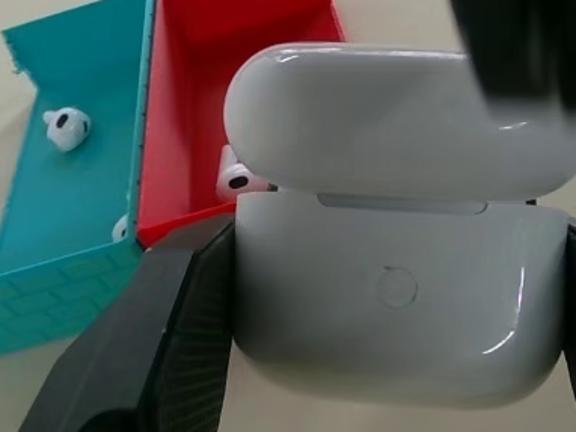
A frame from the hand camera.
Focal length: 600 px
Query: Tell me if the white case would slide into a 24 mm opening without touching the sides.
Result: no
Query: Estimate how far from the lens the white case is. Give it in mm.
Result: 84 mm
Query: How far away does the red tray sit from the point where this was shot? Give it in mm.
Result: 320 mm
